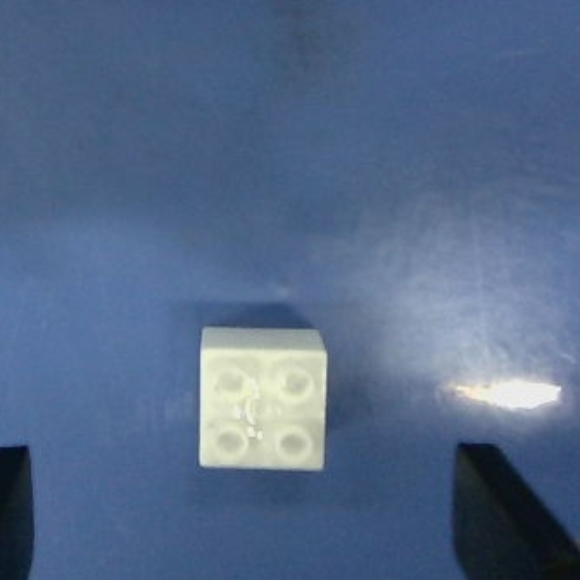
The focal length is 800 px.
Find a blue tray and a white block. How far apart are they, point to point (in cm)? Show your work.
Blue tray: pixel (125, 54), depth ≈ 23.4 cm
White block: pixel (263, 377), depth ≈ 22.3 cm
Gap across the image ≈ 10.0 cm
Depth gap = 23.4 - 22.3 = 1.1 cm
Straight-line distance = sqrt(gap across the image^2 + depth gap^2) = sqrt(10.0^2 + 1.1^2) = 10.1 cm
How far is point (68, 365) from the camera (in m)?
0.246
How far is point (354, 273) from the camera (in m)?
0.238
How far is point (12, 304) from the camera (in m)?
0.244
